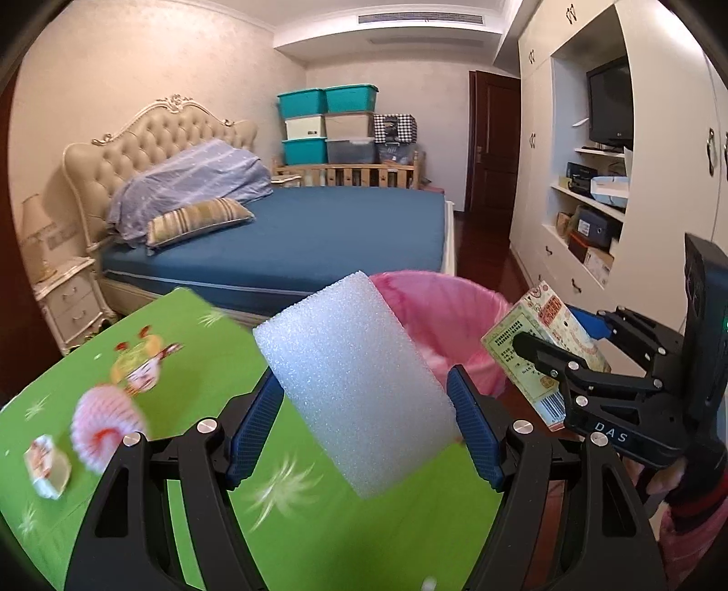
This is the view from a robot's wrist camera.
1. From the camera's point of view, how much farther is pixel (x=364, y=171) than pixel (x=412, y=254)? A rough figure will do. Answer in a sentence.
The range offset of pixel (x=364, y=171) beyond pixel (x=412, y=254) is 2006 mm.
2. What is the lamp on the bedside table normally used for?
It is normally used to provide light beside the bed.
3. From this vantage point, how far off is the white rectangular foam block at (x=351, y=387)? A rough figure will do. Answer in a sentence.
The white rectangular foam block at (x=351, y=387) has a depth from the camera of 97 mm.
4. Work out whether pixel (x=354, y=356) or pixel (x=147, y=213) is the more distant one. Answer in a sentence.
Between pixel (x=147, y=213) and pixel (x=354, y=356), the one that lies farther from the camera is pixel (x=147, y=213).
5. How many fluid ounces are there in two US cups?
There are 16 US fluid ounces in two US cups.
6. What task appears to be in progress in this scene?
Clearing items into a bin
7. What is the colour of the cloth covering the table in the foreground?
Bright green
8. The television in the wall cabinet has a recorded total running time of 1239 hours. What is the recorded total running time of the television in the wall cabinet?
The recorded total running time of the television is 1239 hours.
